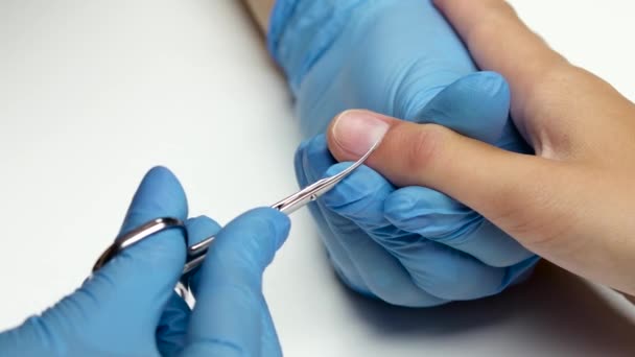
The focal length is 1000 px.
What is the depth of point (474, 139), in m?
0.283
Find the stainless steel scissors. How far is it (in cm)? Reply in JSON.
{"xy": [206, 243], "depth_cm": 26.9}
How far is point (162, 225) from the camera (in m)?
0.248
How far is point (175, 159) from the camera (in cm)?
36.2
